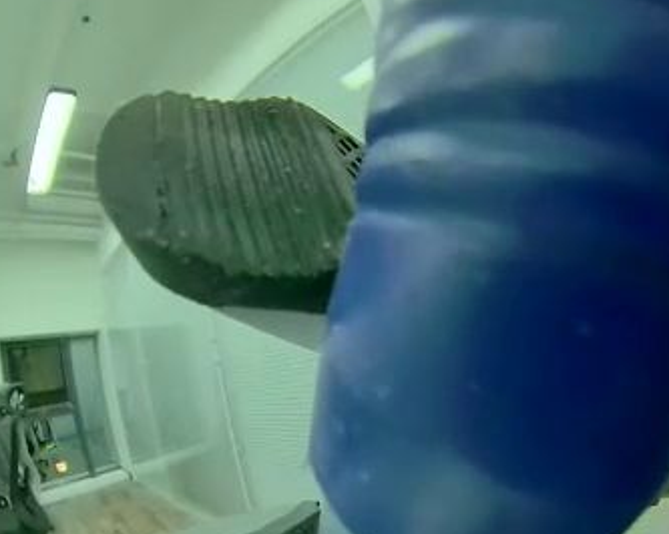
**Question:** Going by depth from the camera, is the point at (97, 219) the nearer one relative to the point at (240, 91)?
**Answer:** Nope

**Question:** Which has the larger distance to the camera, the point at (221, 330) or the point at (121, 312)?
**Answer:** The point at (121, 312)

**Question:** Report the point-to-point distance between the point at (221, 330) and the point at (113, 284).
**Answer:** About 2.28 m

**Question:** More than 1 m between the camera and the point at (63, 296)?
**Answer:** Yep

